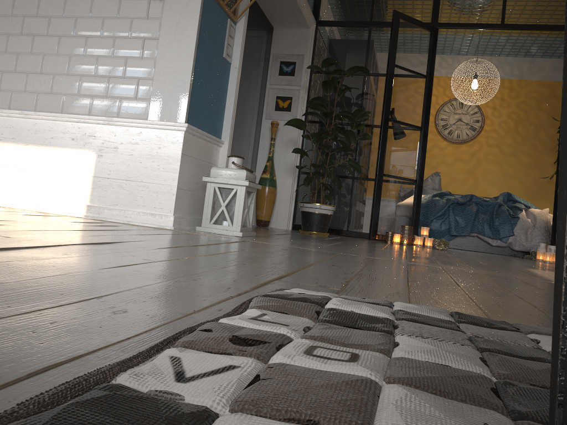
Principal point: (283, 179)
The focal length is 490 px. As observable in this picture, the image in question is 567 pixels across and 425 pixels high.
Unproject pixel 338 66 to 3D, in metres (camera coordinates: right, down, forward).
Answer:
(0.61, -1.26, 5.45)

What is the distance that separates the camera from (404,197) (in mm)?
4980

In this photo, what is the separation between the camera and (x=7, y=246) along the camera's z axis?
121cm

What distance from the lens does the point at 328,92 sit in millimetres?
4858

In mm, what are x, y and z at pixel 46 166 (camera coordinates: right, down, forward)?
(-1425, -77, 2950)

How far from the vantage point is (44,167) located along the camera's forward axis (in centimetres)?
295

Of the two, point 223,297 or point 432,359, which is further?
point 223,297

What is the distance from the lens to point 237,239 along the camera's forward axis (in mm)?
2462

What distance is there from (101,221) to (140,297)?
6.72 feet

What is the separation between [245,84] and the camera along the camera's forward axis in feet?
19.5

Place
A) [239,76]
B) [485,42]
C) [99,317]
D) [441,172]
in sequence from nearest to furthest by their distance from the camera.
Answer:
[99,317] → [239,76] → [485,42] → [441,172]

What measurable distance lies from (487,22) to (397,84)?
121 cm

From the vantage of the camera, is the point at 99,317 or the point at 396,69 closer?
the point at 99,317

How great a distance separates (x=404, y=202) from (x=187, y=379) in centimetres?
478

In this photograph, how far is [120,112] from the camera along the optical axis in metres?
2.84

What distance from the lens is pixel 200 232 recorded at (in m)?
2.76

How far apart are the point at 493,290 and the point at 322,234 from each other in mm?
3053

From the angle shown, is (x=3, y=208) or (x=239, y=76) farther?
(x=239, y=76)

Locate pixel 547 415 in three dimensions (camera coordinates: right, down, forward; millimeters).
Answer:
(215, 192, 399)

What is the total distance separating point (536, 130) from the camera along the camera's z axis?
7362 millimetres

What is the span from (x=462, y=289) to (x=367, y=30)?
4.44 metres

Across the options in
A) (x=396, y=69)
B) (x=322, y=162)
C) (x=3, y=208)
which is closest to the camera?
(x=3, y=208)

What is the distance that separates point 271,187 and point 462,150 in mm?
3881
